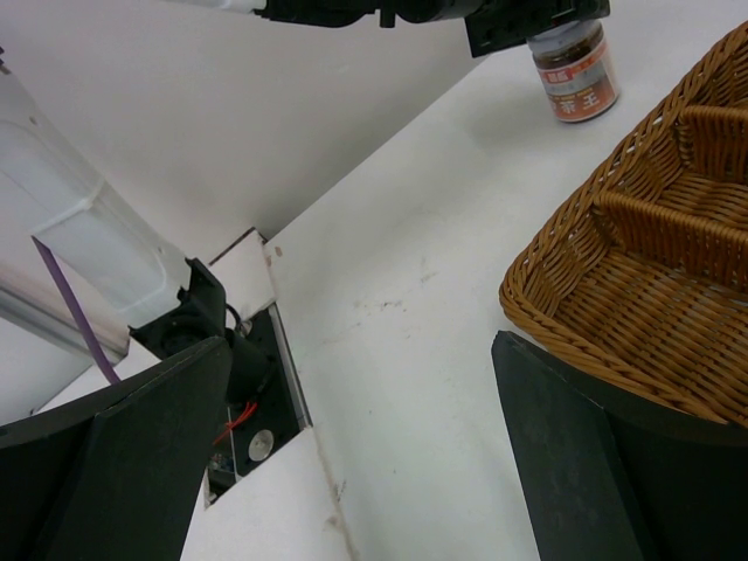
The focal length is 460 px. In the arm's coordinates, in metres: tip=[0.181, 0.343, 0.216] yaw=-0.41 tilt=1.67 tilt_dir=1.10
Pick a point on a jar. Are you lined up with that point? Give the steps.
Jar: pixel (569, 53)
Going straight down, the gripper lands at: (546, 524)
Gap right in the image ≈ 0.143 m
Gap up in the image ≈ 0.330 m
Image right, in the arm's axes = (cos(yaw), sin(yaw)) = (cos(-0.41), sin(-0.41)) = (0.917, -0.399)
Image up, in the arm's axes = (-sin(yaw), cos(yaw)) = (0.399, 0.917)
Move = gap right × image right + gap up × image up = 0.143 × (0.917, -0.399) + 0.330 × (0.399, 0.917) = (0.263, 0.246) m
New position = tip + move = (0.181, 0.343) + (0.263, 0.246) = (0.444, 0.589) m
Length of the move = √(0.263² + 0.246²) = 0.360 m
Lined up (within 0.02 m)? 0.360 ≥ 0.02, so no
